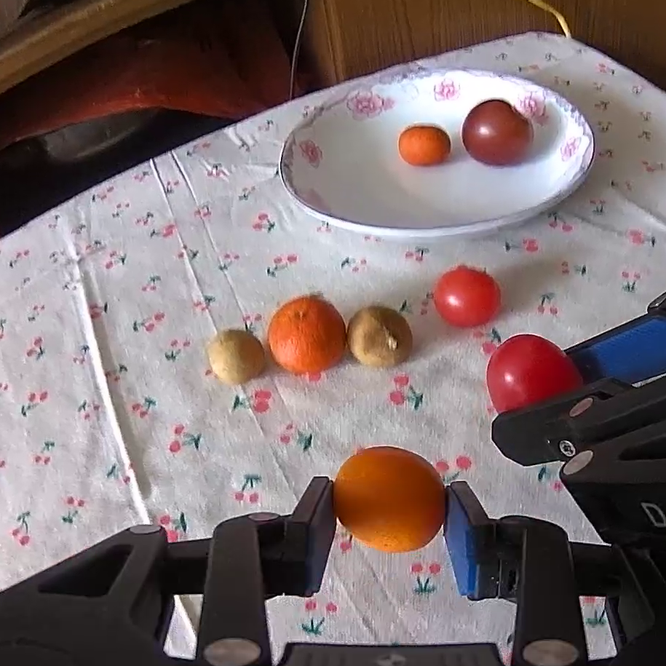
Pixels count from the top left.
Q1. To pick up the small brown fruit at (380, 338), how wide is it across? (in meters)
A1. Roughly 0.028 m.

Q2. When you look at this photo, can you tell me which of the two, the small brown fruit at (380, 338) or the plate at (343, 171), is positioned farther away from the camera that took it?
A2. The plate.

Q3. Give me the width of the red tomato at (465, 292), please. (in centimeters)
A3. Roughly 3.0 cm.

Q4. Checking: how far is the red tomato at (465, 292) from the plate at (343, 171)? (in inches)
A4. Roughly 5.4 in.

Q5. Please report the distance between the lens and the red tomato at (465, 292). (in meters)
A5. Roughly 0.235 m.

